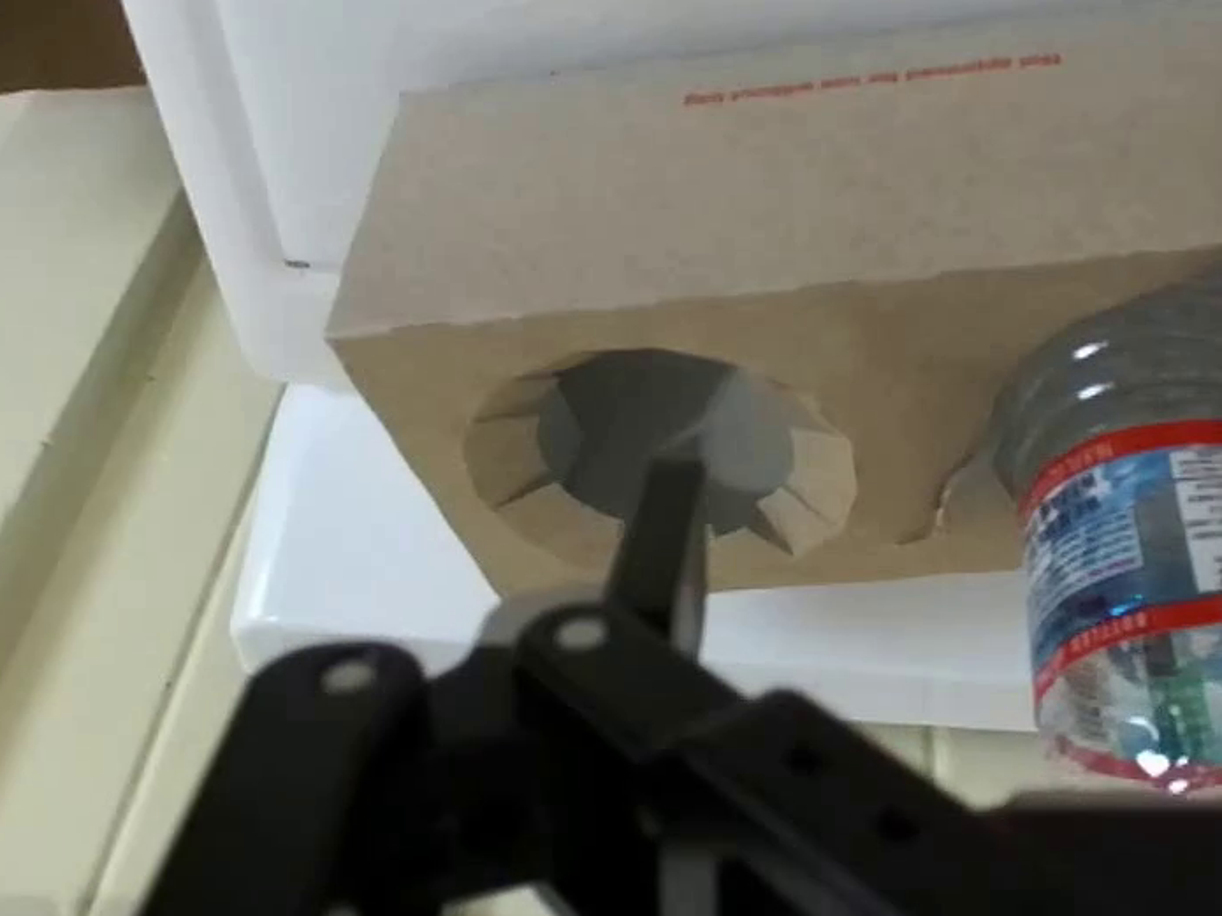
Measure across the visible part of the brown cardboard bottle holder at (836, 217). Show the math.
Actual size ≈ 12.4 cm
Opposite edges: (901, 34), (956, 572)
Size in the image = √((956 − 901)² + (572 − 34)²) = 541 px
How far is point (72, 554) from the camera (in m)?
0.45
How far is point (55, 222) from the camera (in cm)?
53.0
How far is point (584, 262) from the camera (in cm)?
24.5
